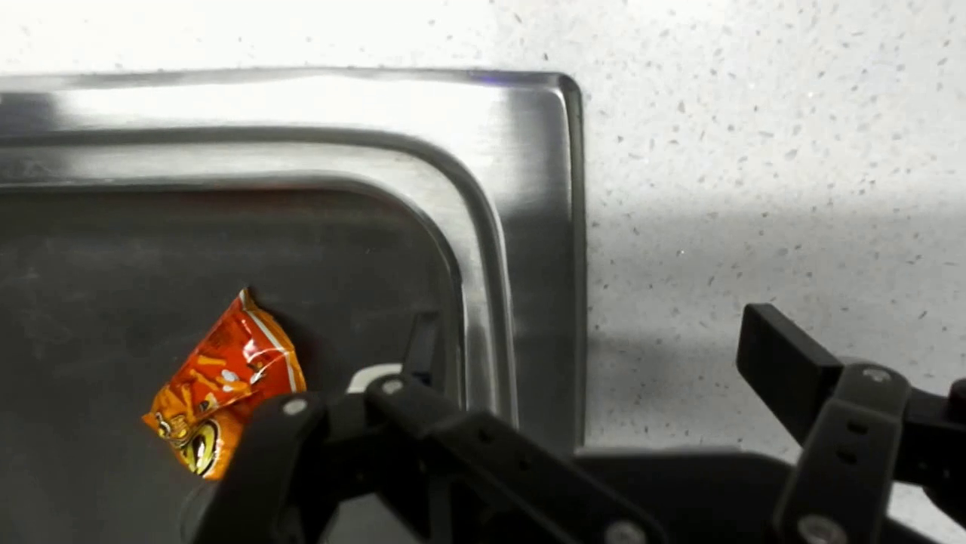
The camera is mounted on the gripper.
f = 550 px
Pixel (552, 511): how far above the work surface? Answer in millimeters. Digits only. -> 146
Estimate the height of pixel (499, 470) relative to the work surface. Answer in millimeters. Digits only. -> 137
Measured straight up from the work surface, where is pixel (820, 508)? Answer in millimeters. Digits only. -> 147
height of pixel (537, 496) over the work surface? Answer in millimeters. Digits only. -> 143
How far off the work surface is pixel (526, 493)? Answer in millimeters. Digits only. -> 142
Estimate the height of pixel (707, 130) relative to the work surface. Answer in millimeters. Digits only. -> 0
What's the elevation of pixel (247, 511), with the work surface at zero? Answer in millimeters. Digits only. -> 143
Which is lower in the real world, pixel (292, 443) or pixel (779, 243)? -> pixel (779, 243)
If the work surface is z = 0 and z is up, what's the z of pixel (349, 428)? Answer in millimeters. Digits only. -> 114
